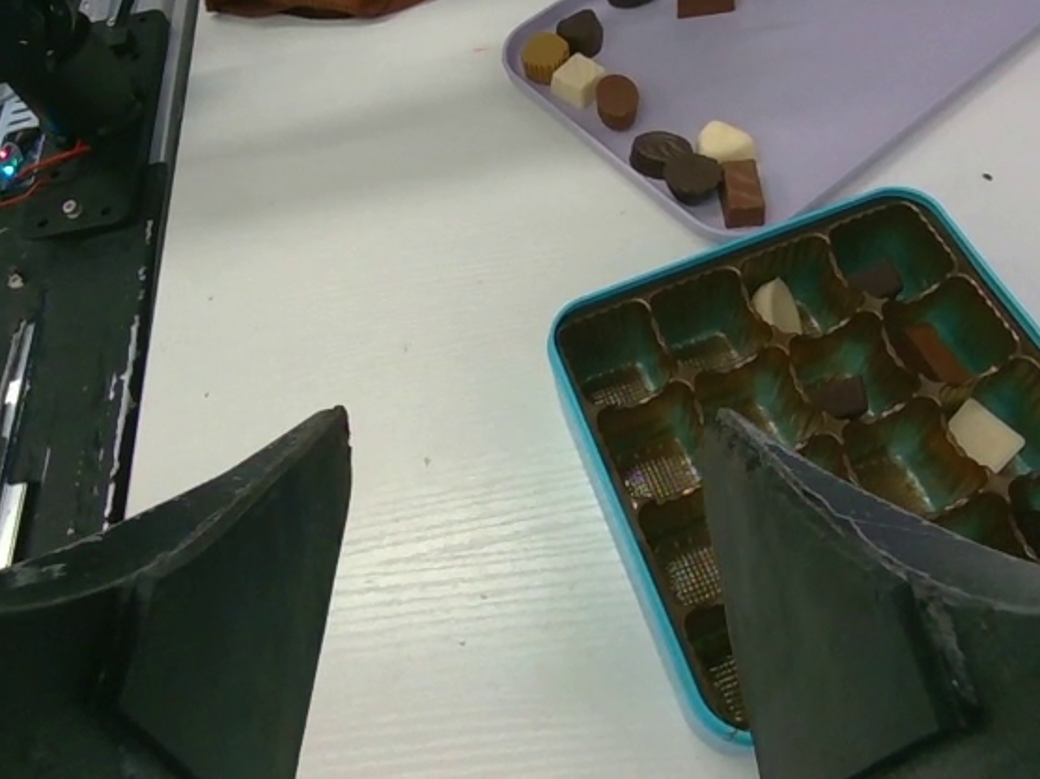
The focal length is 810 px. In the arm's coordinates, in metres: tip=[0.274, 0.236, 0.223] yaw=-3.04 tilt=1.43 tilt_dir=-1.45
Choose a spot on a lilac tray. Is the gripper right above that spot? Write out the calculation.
Lilac tray: at (835, 60)
Where the gripper would land: (585, 641)
Gap right in the image ≈ 0.157 m
Gap up in the image ≈ 0.320 m
Image right, in the arm's axes = (cos(yaw), sin(yaw)) = (cos(-3.04), sin(-3.04)) = (-0.995, -0.101)
Image up, in the arm's axes = (-sin(yaw), cos(yaw)) = (0.101, -0.995)
Move = gap right × image right + gap up × image up = 0.157 × (-0.995, -0.101) + 0.320 × (0.101, -0.995) = (-0.124, -0.334) m
Goal = tip + move = (0.274, 0.236) + (-0.124, -0.334) = (0.150, -0.098) m
Length of the move = √((-0.124)² + (-0.334)²) = 0.356 m
Lined up (within 0.02 m)? 0.356 ≥ 0.02, so no
